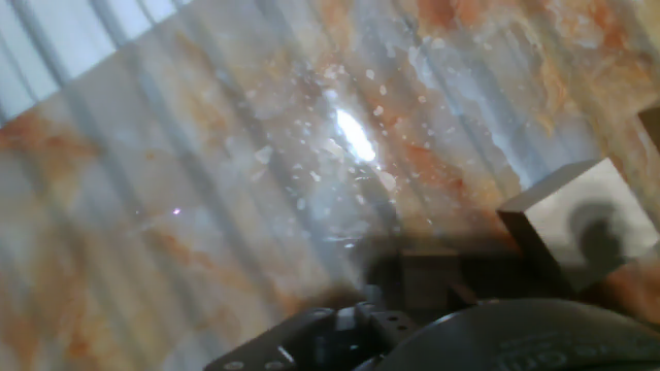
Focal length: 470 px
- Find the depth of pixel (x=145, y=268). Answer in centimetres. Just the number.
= 29.1
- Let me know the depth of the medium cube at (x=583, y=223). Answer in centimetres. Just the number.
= 23.3
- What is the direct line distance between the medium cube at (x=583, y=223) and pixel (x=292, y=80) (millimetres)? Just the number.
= 179
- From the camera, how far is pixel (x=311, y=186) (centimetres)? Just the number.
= 28.6
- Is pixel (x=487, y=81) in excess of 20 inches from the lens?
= no
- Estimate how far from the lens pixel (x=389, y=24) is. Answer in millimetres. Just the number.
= 284
